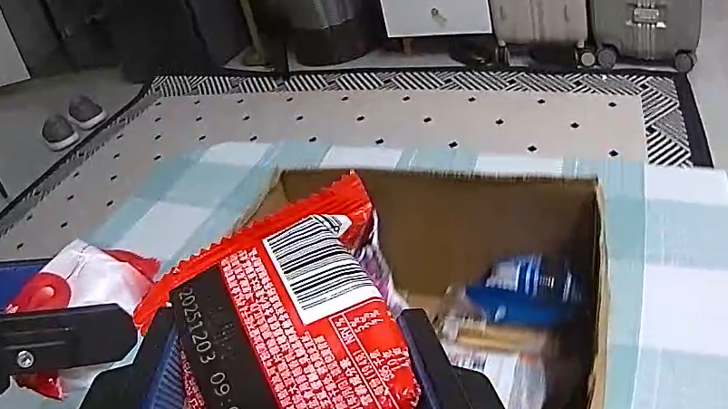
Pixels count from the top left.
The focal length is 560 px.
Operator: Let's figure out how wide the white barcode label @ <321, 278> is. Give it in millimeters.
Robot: Around 16 mm, I'd say.
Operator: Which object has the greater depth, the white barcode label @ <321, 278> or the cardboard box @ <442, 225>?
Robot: It's the cardboard box.
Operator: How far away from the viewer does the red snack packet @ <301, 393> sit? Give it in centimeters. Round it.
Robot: The camera is 10 cm from the red snack packet @ <301, 393>.
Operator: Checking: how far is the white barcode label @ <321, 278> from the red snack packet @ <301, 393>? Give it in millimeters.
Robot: Straight line: 25 mm.
